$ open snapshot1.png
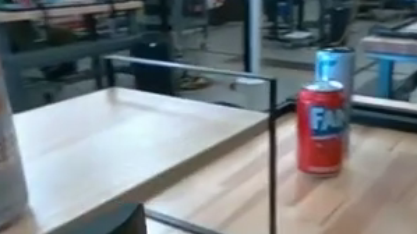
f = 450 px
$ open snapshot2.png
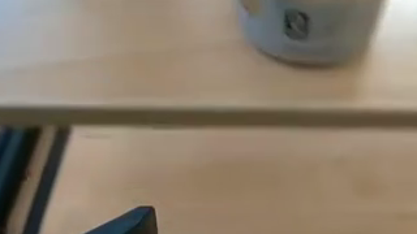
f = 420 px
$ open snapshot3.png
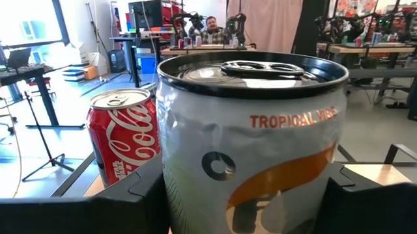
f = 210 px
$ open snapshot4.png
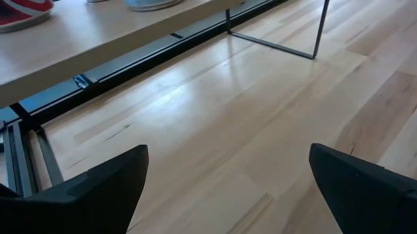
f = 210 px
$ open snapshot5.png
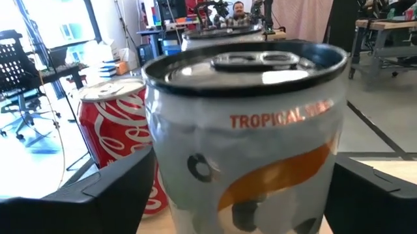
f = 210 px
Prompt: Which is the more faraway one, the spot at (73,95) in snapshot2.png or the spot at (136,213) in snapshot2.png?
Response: The spot at (73,95) in snapshot2.png

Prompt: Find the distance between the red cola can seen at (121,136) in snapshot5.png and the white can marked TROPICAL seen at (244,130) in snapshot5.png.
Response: About 0.12 m

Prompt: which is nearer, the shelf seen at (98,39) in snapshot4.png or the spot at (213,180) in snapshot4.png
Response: The shelf seen at (98,39) in snapshot4.png

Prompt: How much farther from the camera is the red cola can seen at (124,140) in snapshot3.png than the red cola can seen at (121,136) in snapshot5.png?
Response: 0.03 m

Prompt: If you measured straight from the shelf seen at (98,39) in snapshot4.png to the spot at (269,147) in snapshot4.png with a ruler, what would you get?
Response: About 0.19 m

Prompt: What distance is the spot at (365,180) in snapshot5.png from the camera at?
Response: About 0.07 m

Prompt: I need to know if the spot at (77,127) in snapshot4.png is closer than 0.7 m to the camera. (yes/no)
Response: Yes

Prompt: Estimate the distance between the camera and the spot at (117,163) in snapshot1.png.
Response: About 0.31 m

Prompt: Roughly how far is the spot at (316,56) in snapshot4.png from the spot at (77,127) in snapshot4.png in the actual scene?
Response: About 0.40 m

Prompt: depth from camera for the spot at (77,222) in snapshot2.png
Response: About 0.29 m

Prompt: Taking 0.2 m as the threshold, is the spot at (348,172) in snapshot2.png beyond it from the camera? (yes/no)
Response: Yes

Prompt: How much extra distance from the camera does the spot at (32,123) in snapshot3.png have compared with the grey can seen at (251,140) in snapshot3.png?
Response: About 2.72 m

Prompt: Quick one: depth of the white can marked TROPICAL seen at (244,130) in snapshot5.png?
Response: About 0.05 m

